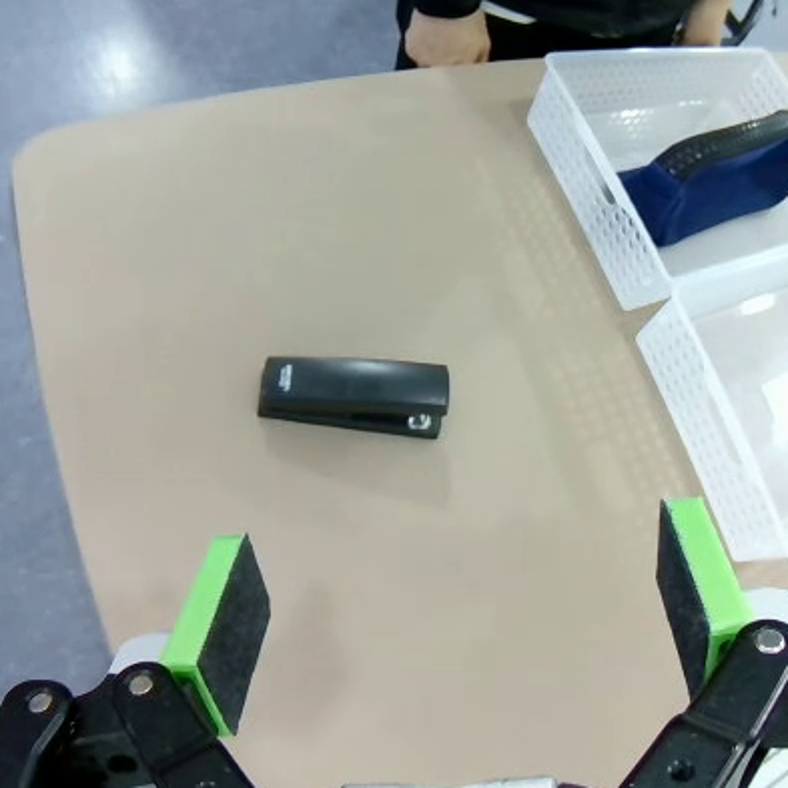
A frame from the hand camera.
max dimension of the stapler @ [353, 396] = 112 mm
